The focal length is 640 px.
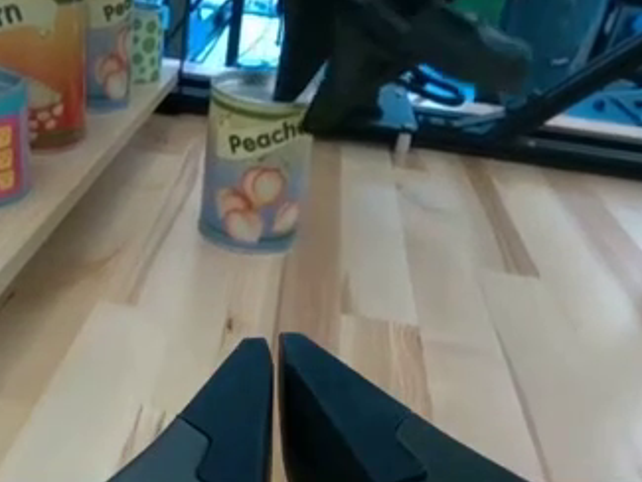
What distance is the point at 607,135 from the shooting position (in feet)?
2.208

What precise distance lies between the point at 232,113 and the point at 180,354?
14.1 centimetres

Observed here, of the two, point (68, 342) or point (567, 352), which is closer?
point (68, 342)

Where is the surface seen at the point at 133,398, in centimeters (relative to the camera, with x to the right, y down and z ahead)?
(-8.3, 6.9, 27.2)

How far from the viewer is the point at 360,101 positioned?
1.131ft

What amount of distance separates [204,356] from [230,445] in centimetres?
24.8

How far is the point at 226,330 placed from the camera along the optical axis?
327mm

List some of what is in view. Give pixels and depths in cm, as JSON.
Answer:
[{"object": "peach-labelled can", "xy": [255, 168], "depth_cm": 37.5}]

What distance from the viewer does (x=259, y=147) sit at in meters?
0.368

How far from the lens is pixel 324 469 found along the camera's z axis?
0.253 ft

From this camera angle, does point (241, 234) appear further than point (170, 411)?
Yes

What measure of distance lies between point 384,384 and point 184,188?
223 mm

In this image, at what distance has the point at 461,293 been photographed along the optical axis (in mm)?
404

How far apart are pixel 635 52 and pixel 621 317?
0.283m

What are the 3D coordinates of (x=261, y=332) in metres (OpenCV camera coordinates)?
(-0.032, 0.048, 0.332)

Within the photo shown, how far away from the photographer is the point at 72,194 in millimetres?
339

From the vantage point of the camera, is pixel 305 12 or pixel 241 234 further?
pixel 241 234

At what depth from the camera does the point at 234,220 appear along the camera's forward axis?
39.3 centimetres
